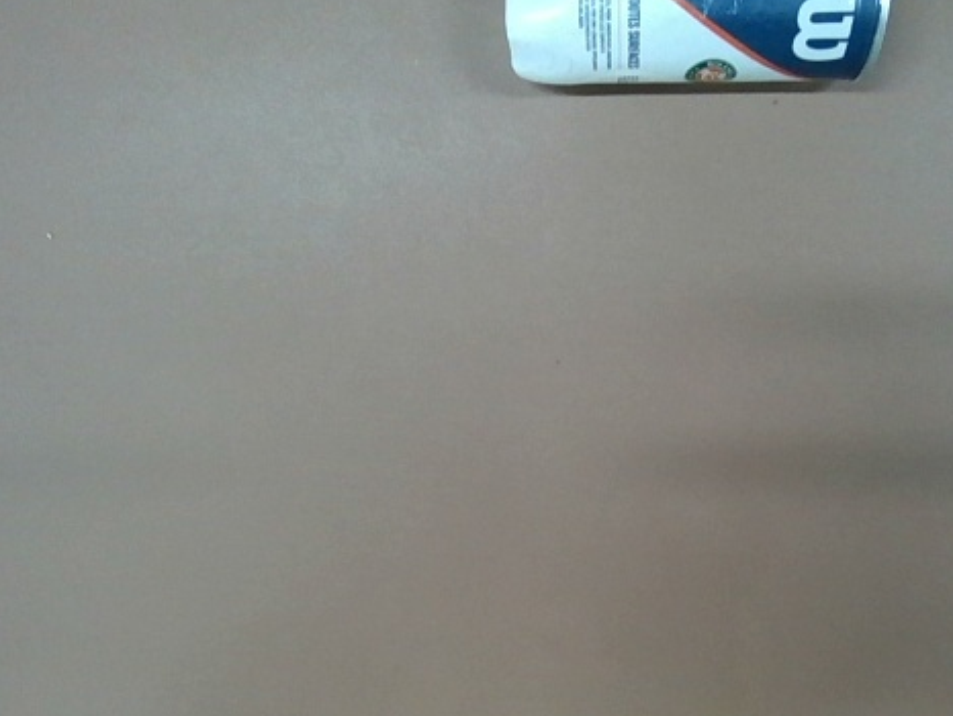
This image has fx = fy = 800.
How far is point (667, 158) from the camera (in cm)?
52.2
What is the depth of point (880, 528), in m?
0.60
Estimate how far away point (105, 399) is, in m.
0.59
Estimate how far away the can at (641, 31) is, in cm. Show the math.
Actual size ≈ 20.9 cm
Endpoints: (508, 31), (884, 31)
Apparent size = 884 - 508 = 376 px
Distance from the camera = focal length · actual size / apparent size = 800 · 20.9 / 376 = 44.5 cm
